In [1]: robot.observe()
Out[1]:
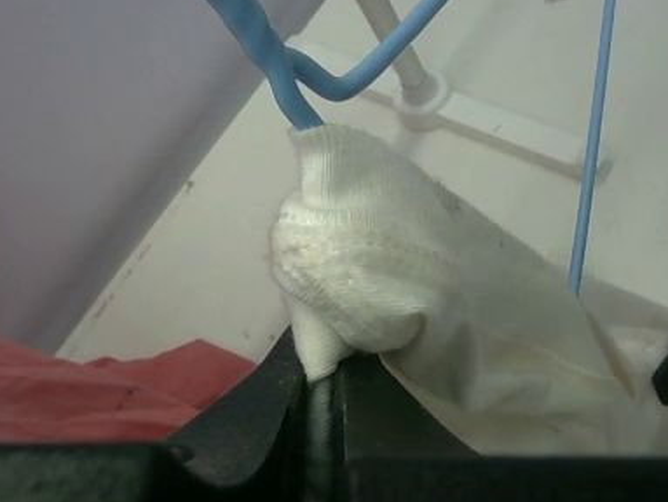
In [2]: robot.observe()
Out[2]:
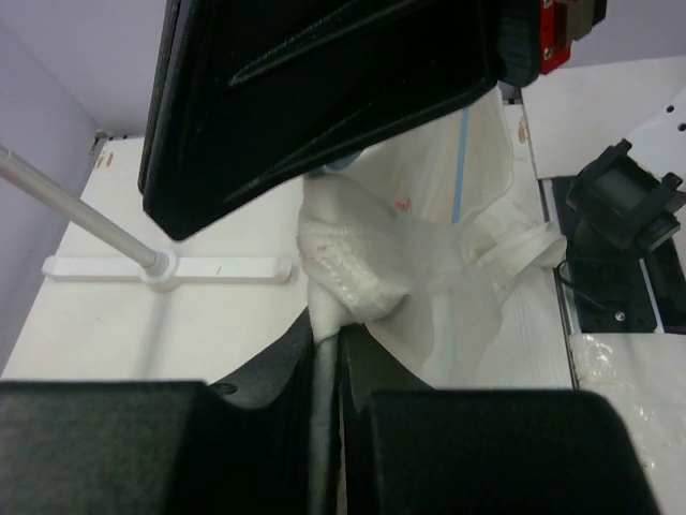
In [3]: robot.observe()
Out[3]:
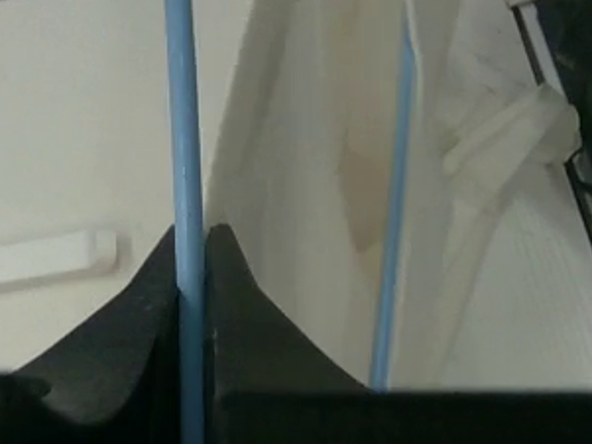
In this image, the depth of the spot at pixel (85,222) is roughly 57.6 cm.
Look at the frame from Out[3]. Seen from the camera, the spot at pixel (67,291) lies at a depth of 55.9 cm.
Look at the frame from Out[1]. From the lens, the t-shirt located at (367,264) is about 11.0 cm away.
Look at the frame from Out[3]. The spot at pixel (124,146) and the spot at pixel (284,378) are 53.4 cm apart.
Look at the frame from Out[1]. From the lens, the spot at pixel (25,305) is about 69.9 cm away.
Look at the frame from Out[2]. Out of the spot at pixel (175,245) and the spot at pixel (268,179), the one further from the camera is the spot at pixel (175,245).
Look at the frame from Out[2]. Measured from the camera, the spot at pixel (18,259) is 61.3 cm away.
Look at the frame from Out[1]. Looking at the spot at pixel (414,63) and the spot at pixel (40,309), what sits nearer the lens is the spot at pixel (414,63).
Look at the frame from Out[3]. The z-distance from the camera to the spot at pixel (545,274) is 49.8 cm.
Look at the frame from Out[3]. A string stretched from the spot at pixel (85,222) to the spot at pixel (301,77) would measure 42.3 cm.
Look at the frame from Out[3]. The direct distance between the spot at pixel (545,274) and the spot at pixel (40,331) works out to 34.9 cm.
